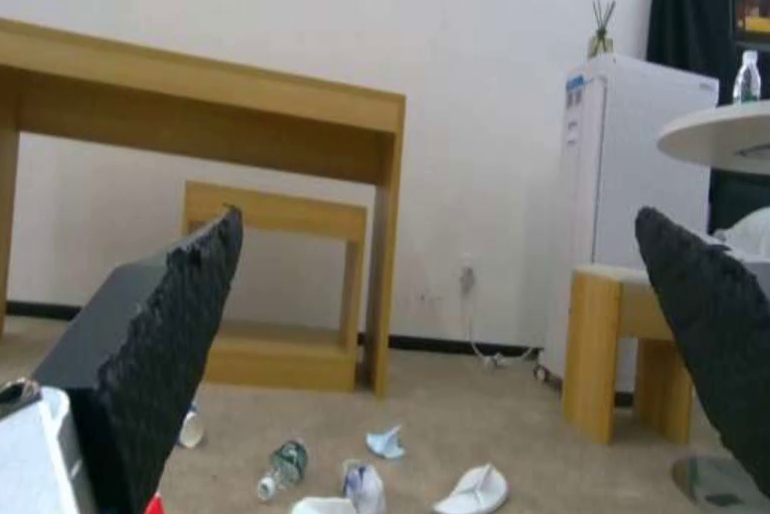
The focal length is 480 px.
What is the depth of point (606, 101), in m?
1.872
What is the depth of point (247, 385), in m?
1.597
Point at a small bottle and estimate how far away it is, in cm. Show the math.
Pixel: (290, 460)
Edge pixels: (257, 491), (306, 450)
Size in pixels = sqrt((306 - 257)^2 + (491 - 450)^2) = 64 px
True size ≈ 14.1 cm
Distance = focal length * true size / size in pixels = 480 * 14.1 / 64 = 105.8 cm
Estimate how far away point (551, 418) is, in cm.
172.7
